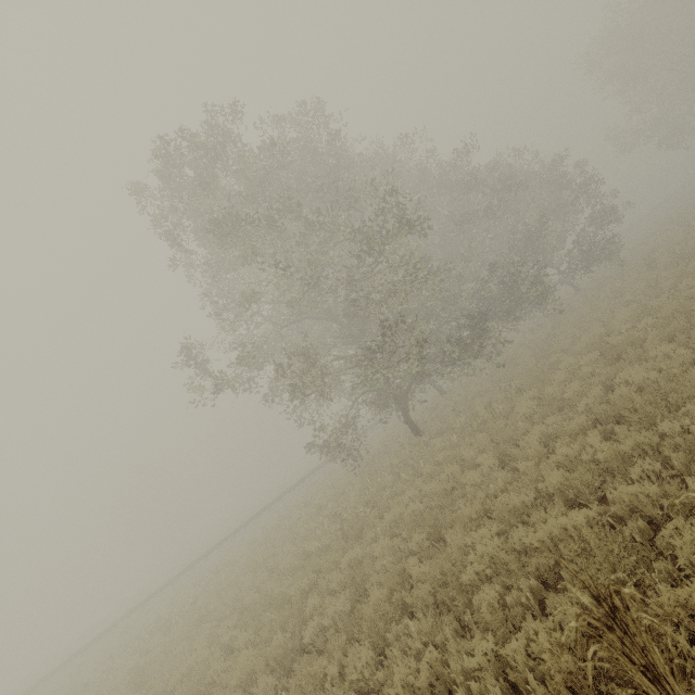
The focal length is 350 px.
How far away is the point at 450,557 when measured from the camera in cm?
680

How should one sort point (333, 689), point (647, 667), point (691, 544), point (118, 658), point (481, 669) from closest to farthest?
point (647, 667)
point (691, 544)
point (481, 669)
point (333, 689)
point (118, 658)

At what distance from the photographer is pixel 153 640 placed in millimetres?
16109

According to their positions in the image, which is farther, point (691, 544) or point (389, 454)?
point (389, 454)

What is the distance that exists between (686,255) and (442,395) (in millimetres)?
13532

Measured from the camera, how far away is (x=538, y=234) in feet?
66.5

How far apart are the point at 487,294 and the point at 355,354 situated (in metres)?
8.69

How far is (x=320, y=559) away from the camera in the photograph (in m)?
12.3

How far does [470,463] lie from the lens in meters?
10.3

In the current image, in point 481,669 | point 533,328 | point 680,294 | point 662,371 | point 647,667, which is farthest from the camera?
point 533,328

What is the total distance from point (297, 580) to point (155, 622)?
12064mm

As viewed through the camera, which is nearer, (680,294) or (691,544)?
(691,544)

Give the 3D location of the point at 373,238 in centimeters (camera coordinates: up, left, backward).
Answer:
(412, -96, -1313)

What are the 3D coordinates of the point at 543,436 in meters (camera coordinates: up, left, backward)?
(-2.33, -5.16, -9.14)

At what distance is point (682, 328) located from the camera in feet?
29.8

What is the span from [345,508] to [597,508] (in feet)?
32.5

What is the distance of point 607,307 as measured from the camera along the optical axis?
661 inches

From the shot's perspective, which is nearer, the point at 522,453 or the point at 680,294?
the point at 522,453

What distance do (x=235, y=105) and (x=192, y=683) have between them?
62.4ft

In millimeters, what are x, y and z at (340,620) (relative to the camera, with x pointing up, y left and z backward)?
(-5738, 148, -7301)
